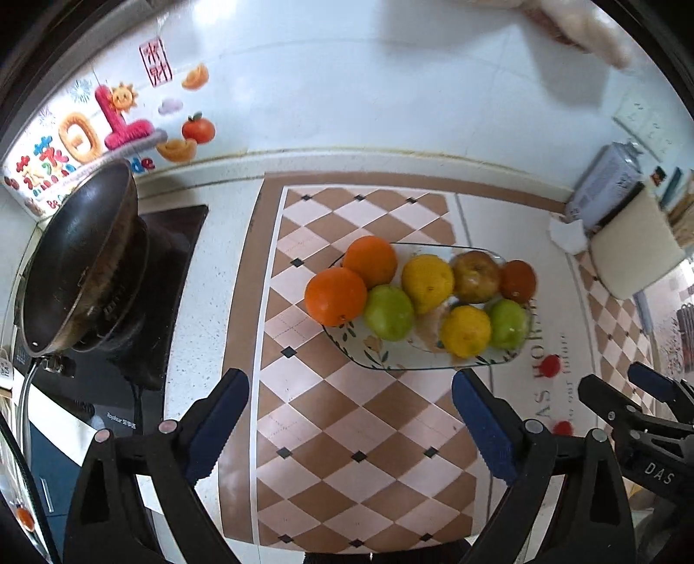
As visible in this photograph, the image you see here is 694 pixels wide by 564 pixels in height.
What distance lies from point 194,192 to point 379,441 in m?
0.503

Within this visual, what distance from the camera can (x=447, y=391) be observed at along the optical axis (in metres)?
0.286

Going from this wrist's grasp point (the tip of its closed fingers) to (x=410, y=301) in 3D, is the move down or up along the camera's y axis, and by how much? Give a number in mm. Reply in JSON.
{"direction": "up", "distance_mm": 28}

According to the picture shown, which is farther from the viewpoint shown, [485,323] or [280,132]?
[280,132]

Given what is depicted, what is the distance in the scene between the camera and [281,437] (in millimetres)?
263

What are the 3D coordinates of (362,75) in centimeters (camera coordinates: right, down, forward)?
(1.8, -29.0, 26.3)

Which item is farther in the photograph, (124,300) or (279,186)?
(279,186)

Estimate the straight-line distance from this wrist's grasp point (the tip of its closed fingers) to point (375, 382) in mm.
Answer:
176

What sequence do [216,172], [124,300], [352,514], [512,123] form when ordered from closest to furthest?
[352,514], [124,300], [512,123], [216,172]

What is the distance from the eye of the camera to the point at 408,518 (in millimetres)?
222

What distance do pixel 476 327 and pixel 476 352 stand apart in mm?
28

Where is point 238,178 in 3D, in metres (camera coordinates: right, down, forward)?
(-0.199, -0.210, 0.418)

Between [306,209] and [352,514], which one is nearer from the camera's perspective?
[352,514]

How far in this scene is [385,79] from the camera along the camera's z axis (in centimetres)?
26.8

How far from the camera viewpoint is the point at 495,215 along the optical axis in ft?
1.298

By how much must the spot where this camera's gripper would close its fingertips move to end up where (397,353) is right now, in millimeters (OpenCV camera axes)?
(56, 32, 162)

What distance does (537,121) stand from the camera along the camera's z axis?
281 mm

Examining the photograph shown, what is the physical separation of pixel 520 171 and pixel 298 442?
1.870ft

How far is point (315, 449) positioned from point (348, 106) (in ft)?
1.464

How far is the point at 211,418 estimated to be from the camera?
78 mm

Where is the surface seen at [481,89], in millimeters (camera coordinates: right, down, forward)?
(188, -291, 258)

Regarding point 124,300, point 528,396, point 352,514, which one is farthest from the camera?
point 528,396

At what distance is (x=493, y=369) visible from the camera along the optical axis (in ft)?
0.968

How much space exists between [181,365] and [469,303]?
37.6 cm

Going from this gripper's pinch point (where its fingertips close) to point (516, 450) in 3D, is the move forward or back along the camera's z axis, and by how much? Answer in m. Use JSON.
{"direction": "back", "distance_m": 0.071}

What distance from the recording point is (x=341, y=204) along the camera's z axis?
392mm

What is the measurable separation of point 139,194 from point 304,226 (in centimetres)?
40.2
